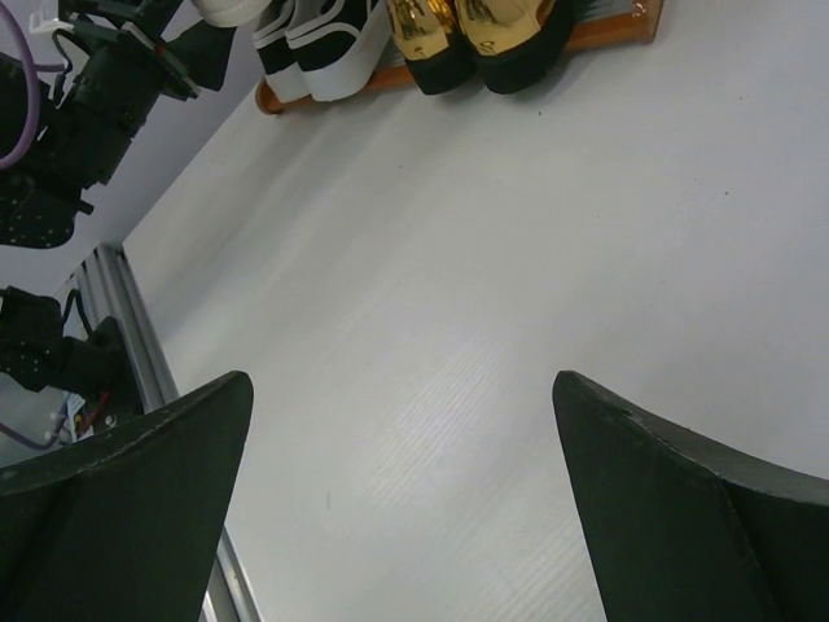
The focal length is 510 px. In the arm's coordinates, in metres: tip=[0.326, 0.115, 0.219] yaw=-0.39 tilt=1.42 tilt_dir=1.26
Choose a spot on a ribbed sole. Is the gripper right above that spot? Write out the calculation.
Ribbed sole: pixel (508, 71)
Where the gripper would land: (570, 497)
Error right in the image ≈ 0.014 m, ignoring height (the point only appears left of the landing spot because of the viewpoint)
Error up in the image ≈ 0.328 m
Image right, in the arm's axes = (cos(yaw), sin(yaw)) = (cos(-0.39), sin(-0.39)) = (0.925, -0.380)
Image up, in the arm's axes = (-sin(yaw), cos(yaw)) = (0.380, 0.925)
Move = error right × image right + error up × image up = 0.014 × (0.925, -0.380) + 0.328 × (0.380, 0.925) = (0.138, 0.298) m
Goal = tip + move = (0.326, 0.115) + (0.138, 0.298) = (0.464, 0.413) m
Length of the move = √(0.138² + 0.298²) = 0.328 m
Lined up (within 0.02 m)? 0.328 ≥ 0.02, so no
